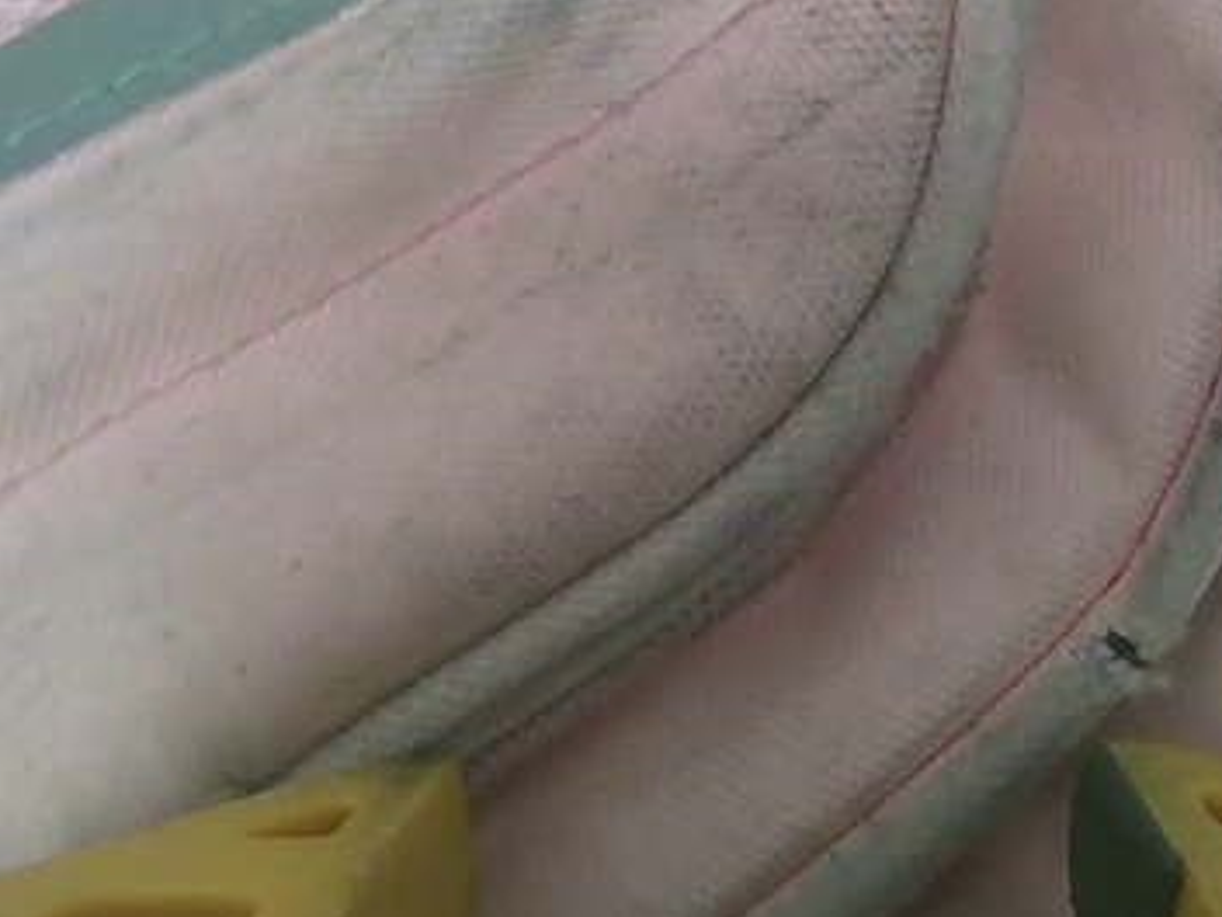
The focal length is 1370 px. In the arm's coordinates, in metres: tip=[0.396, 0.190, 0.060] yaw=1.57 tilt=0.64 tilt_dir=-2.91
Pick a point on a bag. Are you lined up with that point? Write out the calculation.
Bag: at (706, 189)
Where the gripper would land if lowered straight down: (776, 811)
Error right in the picture ~ -0.002 m
Error up in the picture ~ 0.041 m
Picture right, in the arm's axes = (cos(yaw), sin(yaw)) = (cos(1.57), sin(1.57)) = (0.001, 1.000)
Picture up, in the arm's axes = (-sin(yaw), cos(yaw)) = (-1.000, 0.001)
Move = error right * picture right + error up * picture up = -0.002 * (0.001, 1.000) + 0.041 * (-1.000, 0.001) = (-0.041, -0.002) m
Goal = tip + move = (0.396, 0.190) + (-0.041, -0.002) = (0.355, 0.188) m
Distance to move = sqrt((-0.041)**2 + (-0.002)**2) = 0.041 m
Lined up (within 0.02 m)? 0.041 >= 0.02, so no
